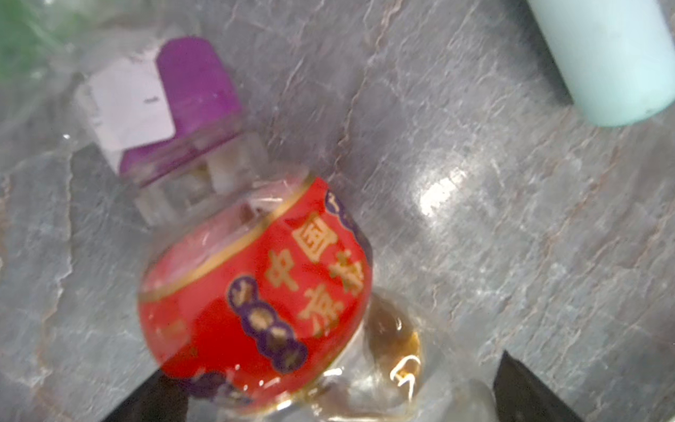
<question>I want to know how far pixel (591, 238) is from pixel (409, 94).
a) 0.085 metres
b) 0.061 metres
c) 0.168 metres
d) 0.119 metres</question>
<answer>a) 0.085 metres</answer>
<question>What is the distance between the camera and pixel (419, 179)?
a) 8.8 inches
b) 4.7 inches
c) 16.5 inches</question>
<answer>b) 4.7 inches</answer>
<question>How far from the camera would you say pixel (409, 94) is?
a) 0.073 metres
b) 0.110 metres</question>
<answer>b) 0.110 metres</answer>
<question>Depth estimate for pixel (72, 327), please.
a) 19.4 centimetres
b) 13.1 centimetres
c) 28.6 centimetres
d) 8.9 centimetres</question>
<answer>b) 13.1 centimetres</answer>
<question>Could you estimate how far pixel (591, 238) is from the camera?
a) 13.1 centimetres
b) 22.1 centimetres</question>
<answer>a) 13.1 centimetres</answer>
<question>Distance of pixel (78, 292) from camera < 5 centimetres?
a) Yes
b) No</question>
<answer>b) No</answer>
